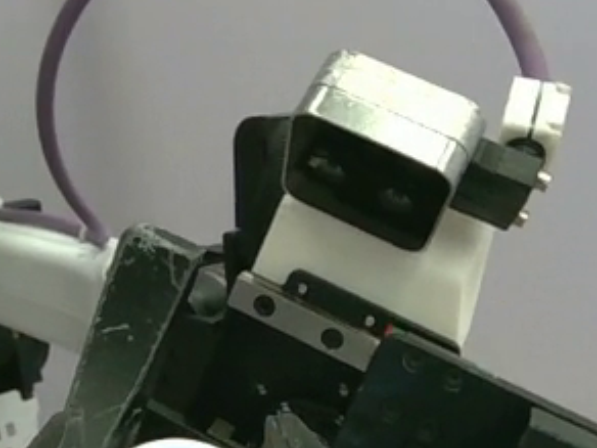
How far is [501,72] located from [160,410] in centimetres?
51.3

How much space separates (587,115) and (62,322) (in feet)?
1.424

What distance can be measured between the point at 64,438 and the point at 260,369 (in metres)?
0.128

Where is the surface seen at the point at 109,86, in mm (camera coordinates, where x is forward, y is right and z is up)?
(742, -163, 117)

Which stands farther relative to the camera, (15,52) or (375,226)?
(15,52)

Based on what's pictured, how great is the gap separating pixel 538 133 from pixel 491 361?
562 millimetres

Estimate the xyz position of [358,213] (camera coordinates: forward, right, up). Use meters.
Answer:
(0.233, 0.015, 0.003)

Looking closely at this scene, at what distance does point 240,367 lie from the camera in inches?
9.57

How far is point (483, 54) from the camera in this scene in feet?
2.242

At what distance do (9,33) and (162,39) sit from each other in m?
0.138

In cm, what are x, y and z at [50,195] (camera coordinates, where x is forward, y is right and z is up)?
(78.1, -22.6, 2.6)

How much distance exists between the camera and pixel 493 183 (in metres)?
0.220

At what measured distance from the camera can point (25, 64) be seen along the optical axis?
2.446 feet

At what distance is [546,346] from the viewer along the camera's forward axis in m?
0.754

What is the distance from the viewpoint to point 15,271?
1.515ft

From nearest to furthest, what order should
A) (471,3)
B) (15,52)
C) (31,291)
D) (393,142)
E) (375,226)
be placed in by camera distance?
(393,142), (375,226), (31,291), (471,3), (15,52)

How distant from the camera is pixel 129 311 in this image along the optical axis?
230 millimetres

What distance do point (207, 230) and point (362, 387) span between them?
0.549 metres

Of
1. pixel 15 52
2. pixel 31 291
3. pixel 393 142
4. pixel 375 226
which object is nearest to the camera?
pixel 393 142

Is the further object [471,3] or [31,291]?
[471,3]

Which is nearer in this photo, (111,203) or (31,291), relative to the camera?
(31,291)

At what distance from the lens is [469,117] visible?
0.218 m

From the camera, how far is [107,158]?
764mm
